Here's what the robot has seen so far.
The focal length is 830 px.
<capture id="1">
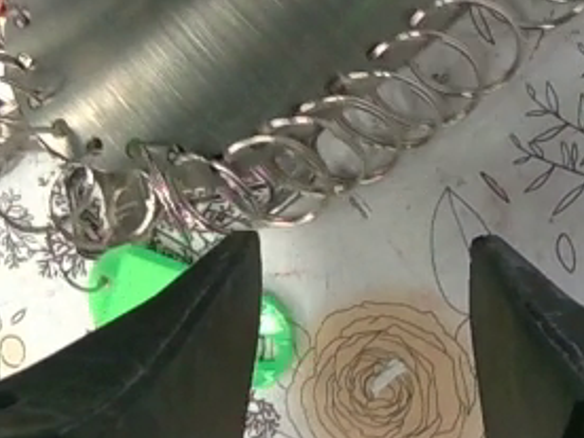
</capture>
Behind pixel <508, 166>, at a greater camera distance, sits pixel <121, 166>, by 29 millimetres.
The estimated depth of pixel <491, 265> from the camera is 125 millimetres.
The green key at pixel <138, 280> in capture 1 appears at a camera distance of 188 millimetres.
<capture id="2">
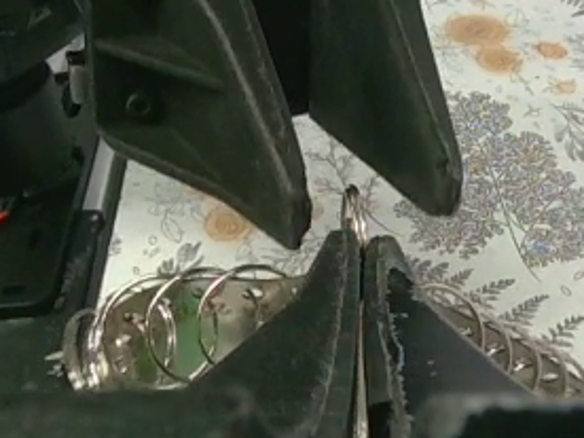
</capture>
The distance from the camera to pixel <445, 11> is 583 millimetres.
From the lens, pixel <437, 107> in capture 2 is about 164 millimetres away.
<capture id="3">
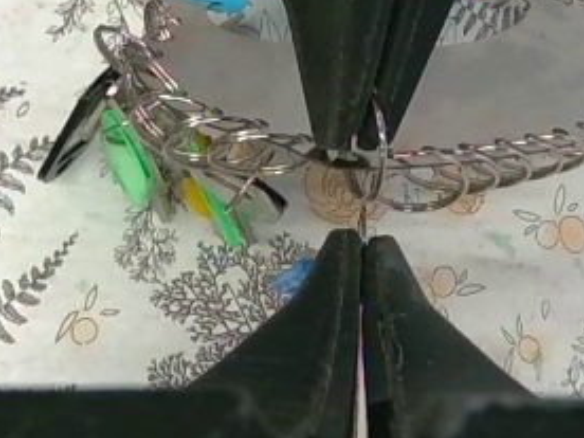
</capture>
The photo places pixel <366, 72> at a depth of 140 millimetres.
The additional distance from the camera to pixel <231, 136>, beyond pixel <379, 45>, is 31 millimetres.
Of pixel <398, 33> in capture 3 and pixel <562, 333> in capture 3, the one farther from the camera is pixel <562, 333> in capture 3.
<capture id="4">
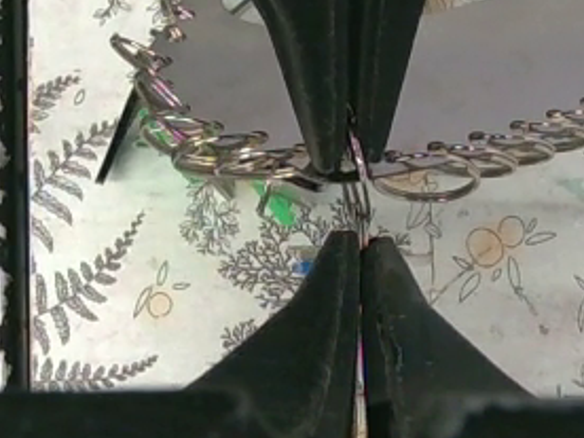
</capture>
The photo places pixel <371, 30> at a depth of 122 millimetres.
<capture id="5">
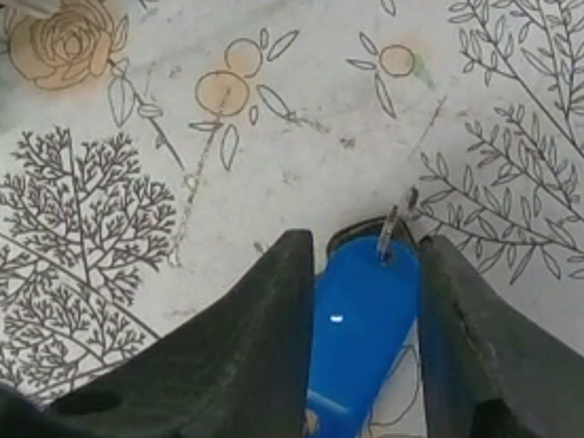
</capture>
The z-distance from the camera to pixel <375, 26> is 193 millimetres.
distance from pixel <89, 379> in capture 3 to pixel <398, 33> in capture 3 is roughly 150 millimetres
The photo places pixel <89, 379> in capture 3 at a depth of 243 millimetres.
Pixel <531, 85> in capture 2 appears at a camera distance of 507 millimetres.
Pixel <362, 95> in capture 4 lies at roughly 135 millimetres from the camera.
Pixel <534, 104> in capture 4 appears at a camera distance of 175 millimetres.
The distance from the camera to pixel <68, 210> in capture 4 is 256 millimetres.
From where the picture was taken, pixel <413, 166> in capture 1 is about 167 millimetres away.
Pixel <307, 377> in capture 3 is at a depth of 86 millimetres.
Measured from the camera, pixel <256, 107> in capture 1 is 177 millimetres away.
